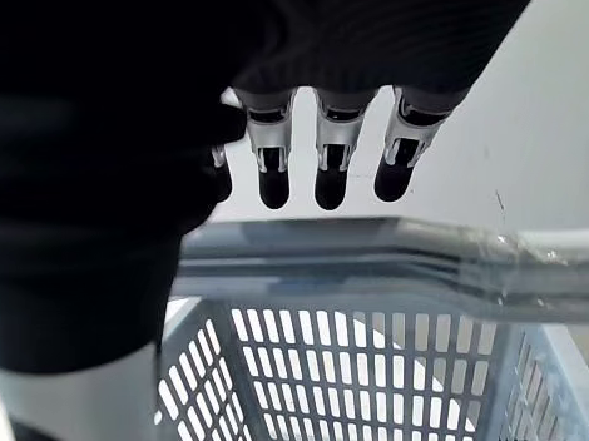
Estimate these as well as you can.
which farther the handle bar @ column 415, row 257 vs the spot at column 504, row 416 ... The spot at column 504, row 416
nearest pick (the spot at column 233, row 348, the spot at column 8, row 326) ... The spot at column 8, row 326
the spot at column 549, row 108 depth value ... 45.2 cm
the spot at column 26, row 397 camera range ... 6.5 cm
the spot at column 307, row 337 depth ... 32.5 cm
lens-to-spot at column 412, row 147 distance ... 12.2 cm
